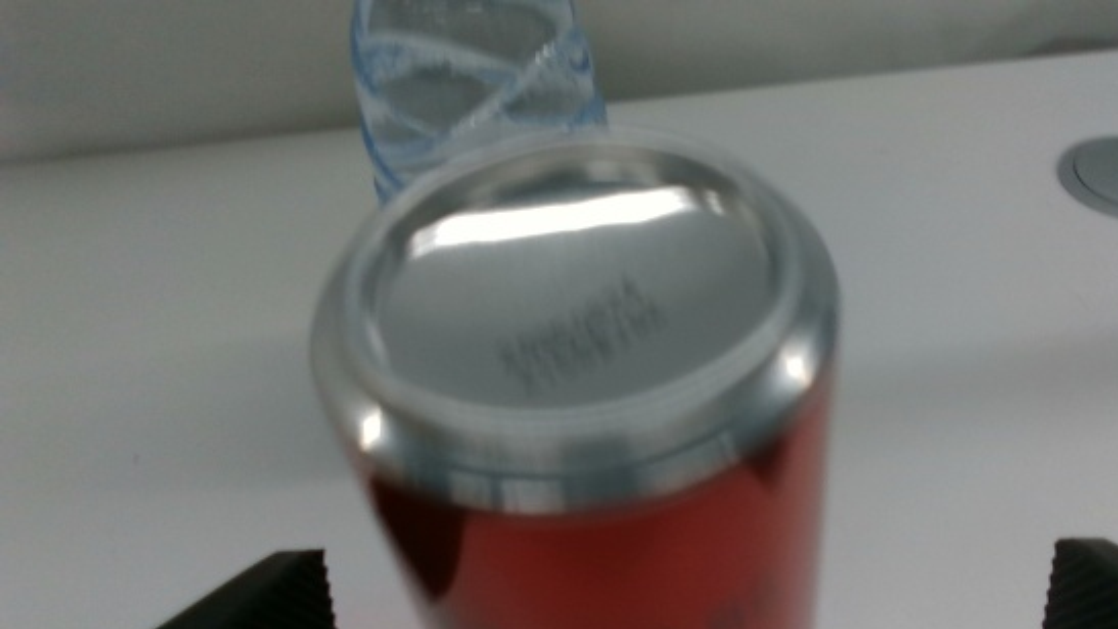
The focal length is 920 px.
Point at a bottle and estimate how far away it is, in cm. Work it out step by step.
Location: (475, 74)
Endpoints: (359, 103), (584, 43)
Size in pixels = √((584 − 359)² + (103 − 43)²) = 233 px
Actual size ≈ 6.0 cm
Distance from the camera = focal length × actual size / size in pixels = 920 × 6.0 / 233 = 23.7 cm
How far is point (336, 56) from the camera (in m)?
0.410
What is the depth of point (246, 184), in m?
0.388
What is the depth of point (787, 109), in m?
0.414
